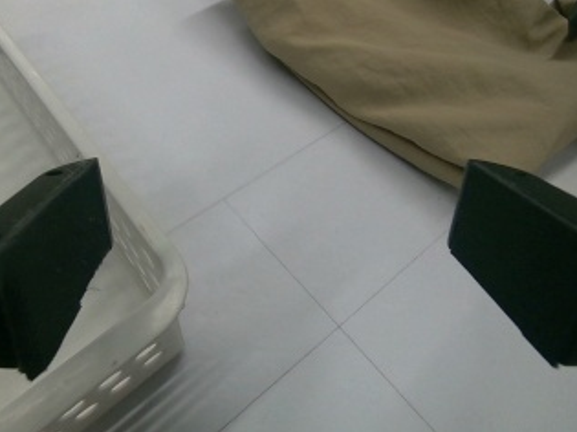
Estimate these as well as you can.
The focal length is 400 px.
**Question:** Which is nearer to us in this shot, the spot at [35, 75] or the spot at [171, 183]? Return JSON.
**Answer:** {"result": "spot at [35, 75]"}

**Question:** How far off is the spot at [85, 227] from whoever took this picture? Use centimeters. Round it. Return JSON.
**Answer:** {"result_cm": 8}

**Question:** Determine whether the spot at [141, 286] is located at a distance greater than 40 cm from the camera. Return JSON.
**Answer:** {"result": false}

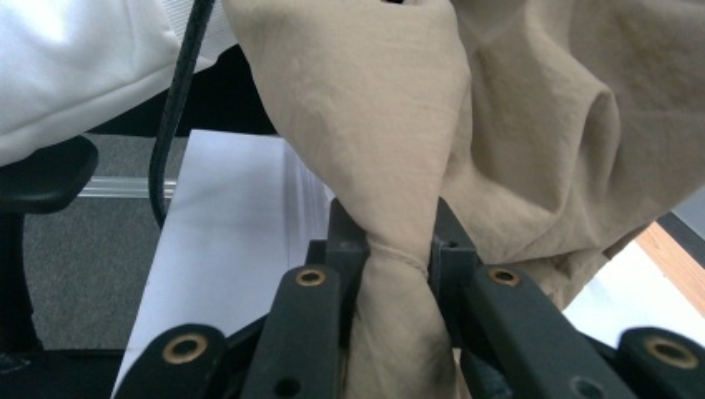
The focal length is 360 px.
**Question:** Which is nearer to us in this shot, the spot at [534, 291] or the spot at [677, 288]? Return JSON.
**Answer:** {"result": "spot at [534, 291]"}

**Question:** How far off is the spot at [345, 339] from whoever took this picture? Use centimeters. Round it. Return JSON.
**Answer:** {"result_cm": 8}

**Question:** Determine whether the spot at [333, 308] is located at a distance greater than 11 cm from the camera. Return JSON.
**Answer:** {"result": false}

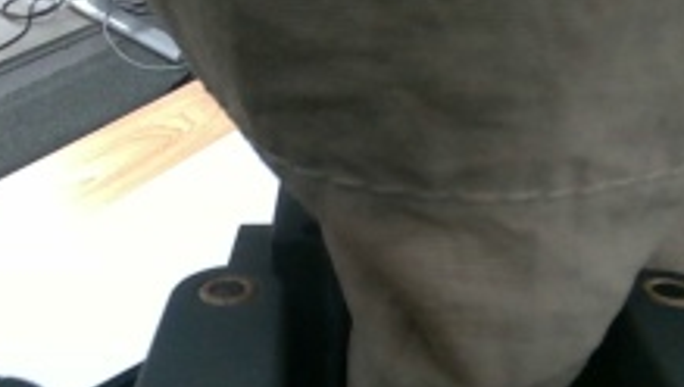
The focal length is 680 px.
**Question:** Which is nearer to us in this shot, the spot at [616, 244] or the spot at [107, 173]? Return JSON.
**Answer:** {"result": "spot at [616, 244]"}

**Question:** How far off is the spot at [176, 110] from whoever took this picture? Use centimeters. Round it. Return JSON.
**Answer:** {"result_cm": 57}

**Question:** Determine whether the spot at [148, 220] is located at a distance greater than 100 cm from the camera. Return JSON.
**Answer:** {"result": false}

